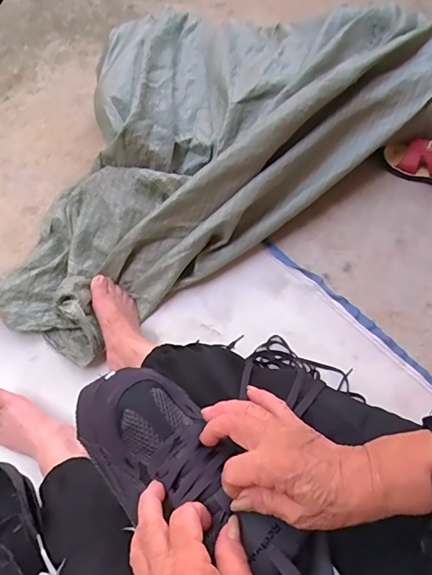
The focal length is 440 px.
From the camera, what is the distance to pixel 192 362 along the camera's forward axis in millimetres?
558

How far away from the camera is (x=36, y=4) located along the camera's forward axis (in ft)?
4.107

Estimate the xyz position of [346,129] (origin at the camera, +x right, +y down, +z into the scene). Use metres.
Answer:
(0.280, -0.339, 0.928)

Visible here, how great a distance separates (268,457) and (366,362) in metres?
0.533

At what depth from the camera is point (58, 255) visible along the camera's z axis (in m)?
0.847

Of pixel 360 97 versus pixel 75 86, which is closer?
pixel 360 97

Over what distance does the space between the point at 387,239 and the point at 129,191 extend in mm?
559

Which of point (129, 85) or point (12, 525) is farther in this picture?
point (129, 85)

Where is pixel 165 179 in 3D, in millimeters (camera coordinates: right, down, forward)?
(-90, -195, 791)

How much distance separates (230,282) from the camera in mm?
856

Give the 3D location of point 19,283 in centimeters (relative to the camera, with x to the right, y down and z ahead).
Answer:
(-34.8, -0.7, 78.2)

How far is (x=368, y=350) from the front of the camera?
80.1cm

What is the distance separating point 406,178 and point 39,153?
2.793 ft

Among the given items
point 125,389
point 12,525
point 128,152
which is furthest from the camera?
point 128,152

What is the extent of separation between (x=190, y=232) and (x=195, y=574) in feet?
2.024

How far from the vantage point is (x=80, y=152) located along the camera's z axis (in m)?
0.991

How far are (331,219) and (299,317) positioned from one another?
0.249m

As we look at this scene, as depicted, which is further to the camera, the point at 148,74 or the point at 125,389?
the point at 148,74

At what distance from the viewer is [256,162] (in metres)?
0.806

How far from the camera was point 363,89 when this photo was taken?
0.904 m

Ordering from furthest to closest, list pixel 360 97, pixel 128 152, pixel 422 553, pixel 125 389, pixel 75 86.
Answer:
pixel 75 86 > pixel 360 97 > pixel 128 152 > pixel 125 389 > pixel 422 553

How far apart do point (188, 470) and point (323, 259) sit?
63.0cm

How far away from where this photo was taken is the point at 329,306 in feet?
2.756
